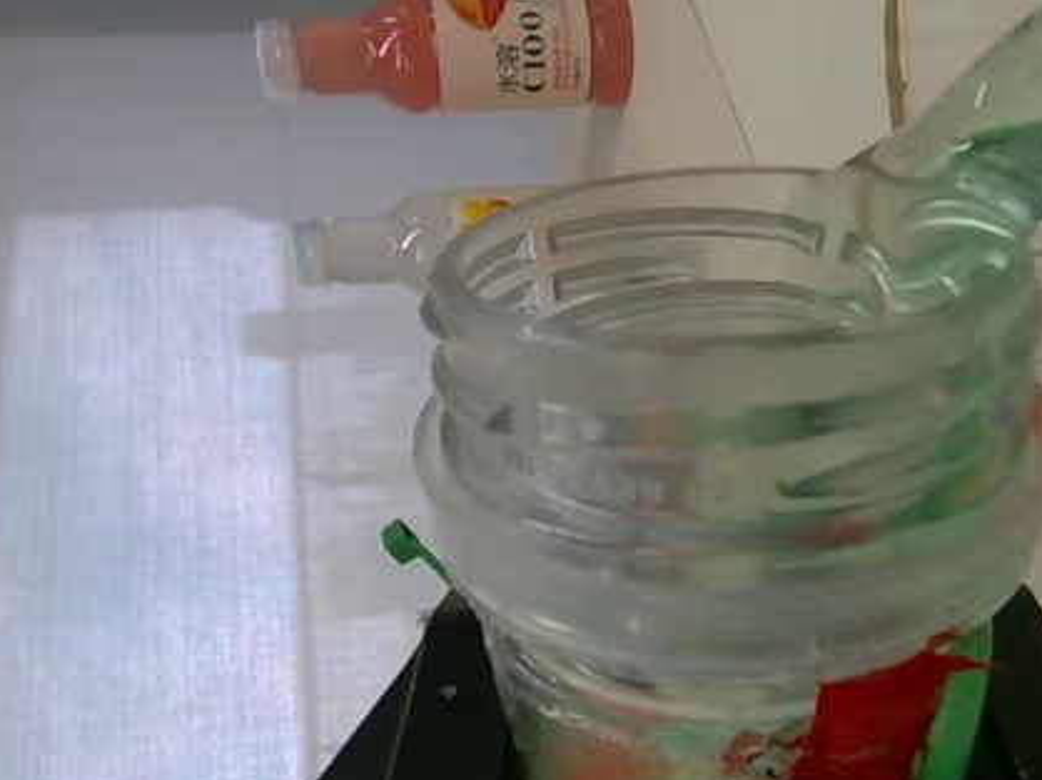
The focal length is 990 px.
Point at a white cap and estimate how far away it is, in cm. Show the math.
Location: (335, 250)
Opposite edges: (296, 254), (396, 248)
Size in pixels = sqrt((396 - 296)**2 + (254 - 248)**2) = 100 px
True size ~ 5.7 cm
Distance = focal length * true size / size in pixels = 990 * 5.7 / 100 = 56.4 cm
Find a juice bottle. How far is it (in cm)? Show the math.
Location: (447, 51)
Opposite edges: (260, 54), (631, 46)
Size in pixels = sqrt((631 - 260)**2 + (54 - 46)**2) = 371 px
True size ~ 19.6 cm
Distance = focal length * true size / size in pixels = 990 * 19.6 / 371 = 52.3 cm
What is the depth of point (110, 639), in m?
0.765
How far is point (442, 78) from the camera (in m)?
0.519
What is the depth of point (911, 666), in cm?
5.8
